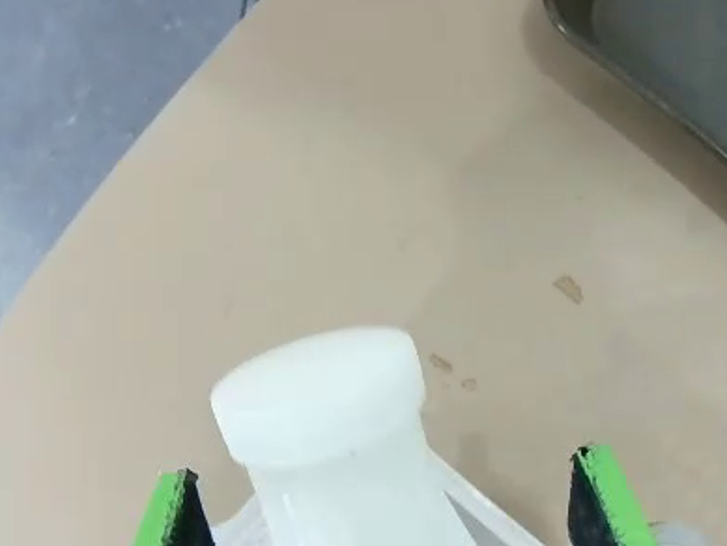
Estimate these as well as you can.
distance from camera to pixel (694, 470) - 0.241 m
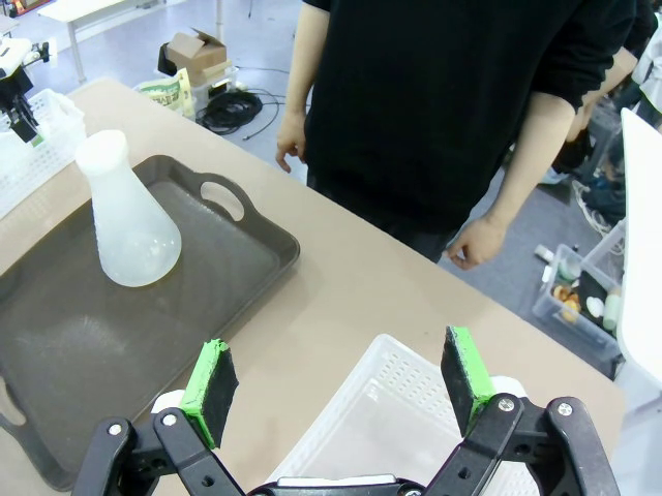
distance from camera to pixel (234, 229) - 0.463 m
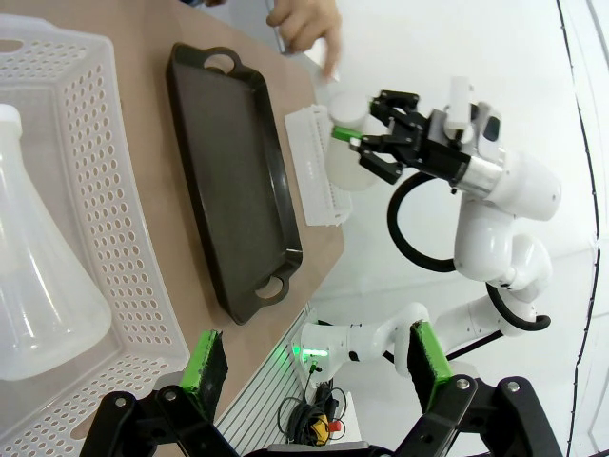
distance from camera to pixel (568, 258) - 1.580 m
